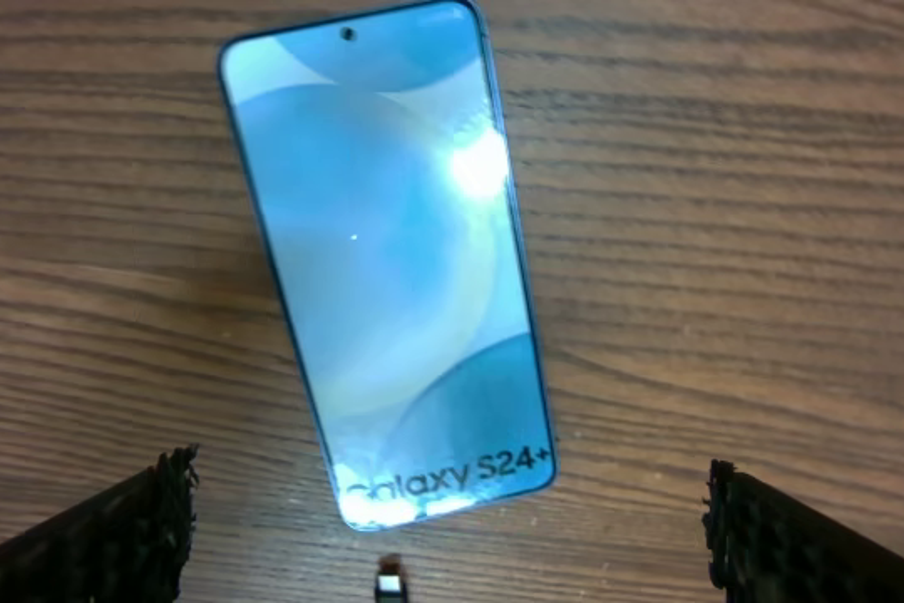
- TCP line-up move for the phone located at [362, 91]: 1.0 inches left, then 2.3 inches up
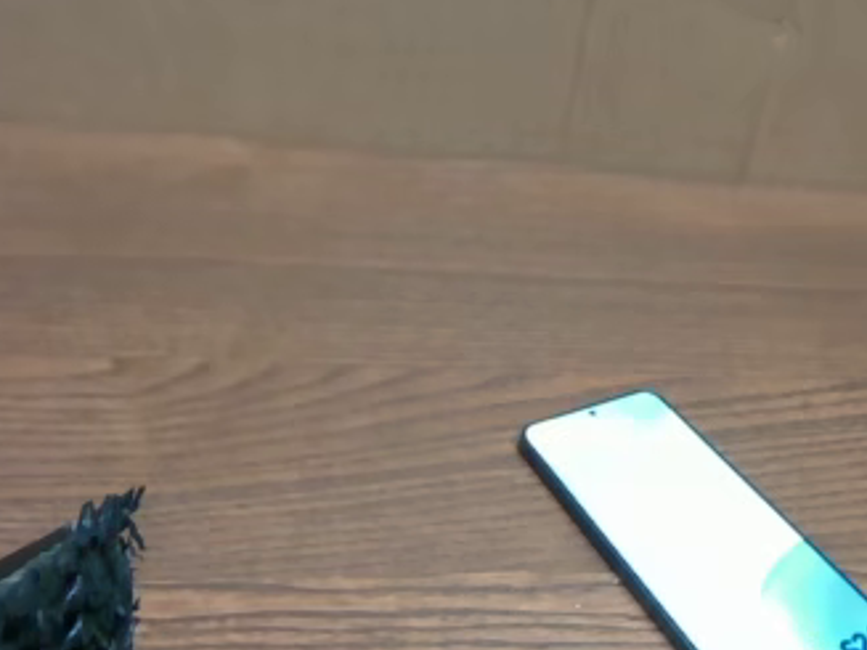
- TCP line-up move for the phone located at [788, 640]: 3.2 inches right, then 6.8 inches down
